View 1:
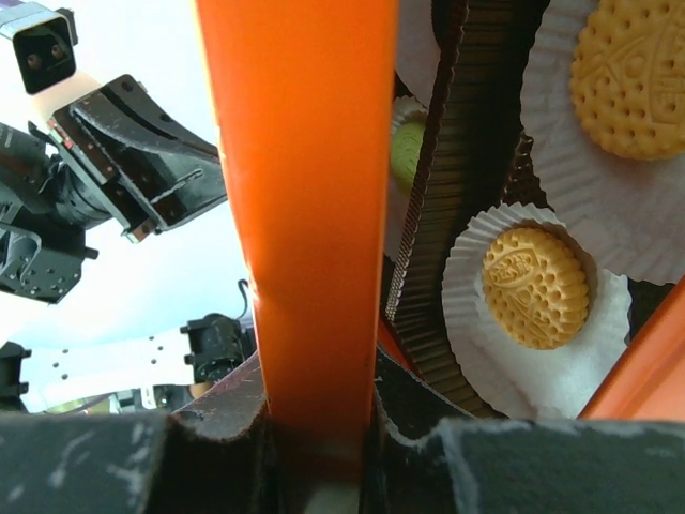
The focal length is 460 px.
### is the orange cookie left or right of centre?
right

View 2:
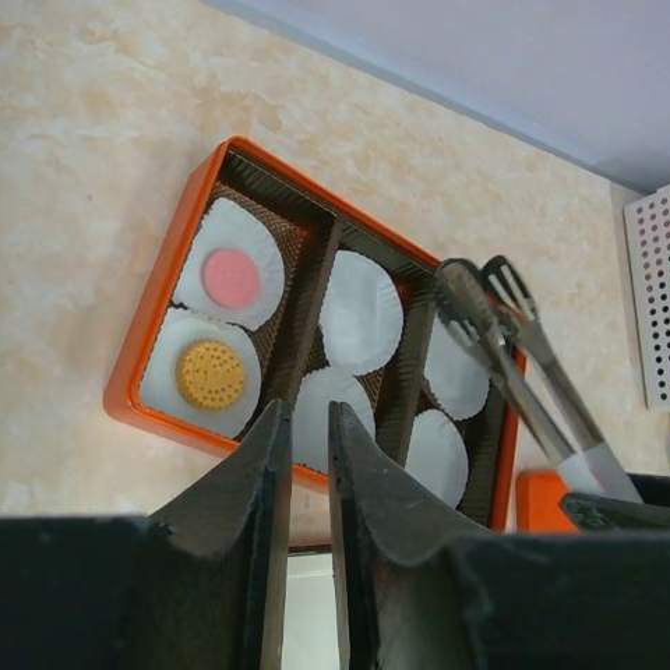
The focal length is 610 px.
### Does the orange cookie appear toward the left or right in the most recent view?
left

